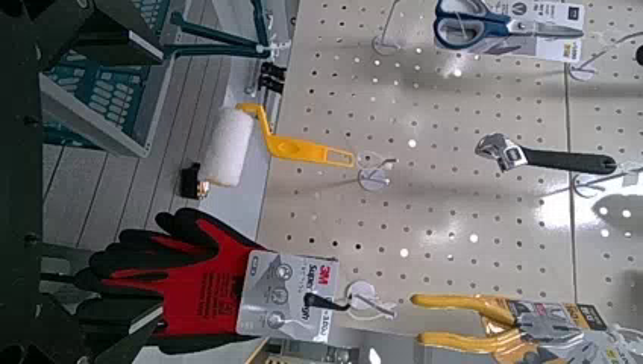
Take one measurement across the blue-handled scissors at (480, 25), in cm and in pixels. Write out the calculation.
Actual size ≈ 14.2 cm
Edge pixels: (434, 25), (554, 25)
Size in pixels = 554 - 434 = 120 px
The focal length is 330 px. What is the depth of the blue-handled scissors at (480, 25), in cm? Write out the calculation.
Distance from the camera = focal length · actual size / size in pixels = 330 · 14.2 / 120 = 39.0 cm
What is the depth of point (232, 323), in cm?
29.8
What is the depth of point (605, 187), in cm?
42.8
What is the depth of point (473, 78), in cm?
46.4
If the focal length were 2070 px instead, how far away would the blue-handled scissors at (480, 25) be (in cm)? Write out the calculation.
Distance from the camera = focal length · actual size / size in pixels = 2070 · 14.2 / 120 = 244.9 cm
